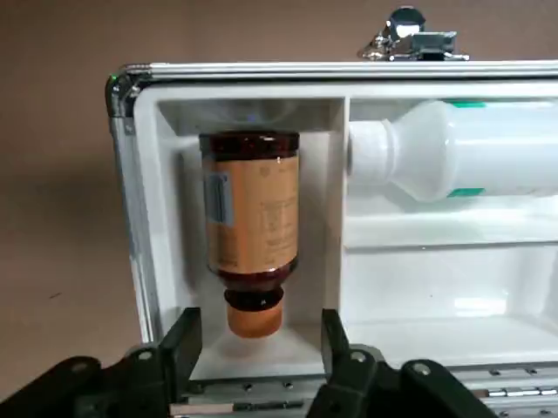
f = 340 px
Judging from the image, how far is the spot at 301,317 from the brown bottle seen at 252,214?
3.5 inches
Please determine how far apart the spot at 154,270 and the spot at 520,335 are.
8.0 inches
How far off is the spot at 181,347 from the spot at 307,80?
4.4 inches
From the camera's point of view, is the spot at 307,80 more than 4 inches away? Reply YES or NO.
YES
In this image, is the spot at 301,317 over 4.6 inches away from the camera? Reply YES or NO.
YES
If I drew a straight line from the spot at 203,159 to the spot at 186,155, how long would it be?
1.3 inches
